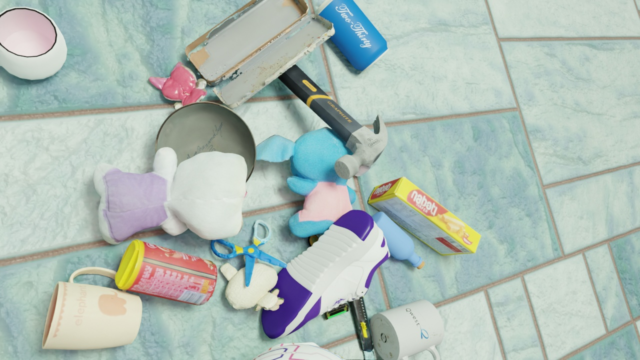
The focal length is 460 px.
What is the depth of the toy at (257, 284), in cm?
70.8
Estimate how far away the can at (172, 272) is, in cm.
63.9
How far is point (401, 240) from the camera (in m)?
0.823
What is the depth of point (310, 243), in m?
0.773
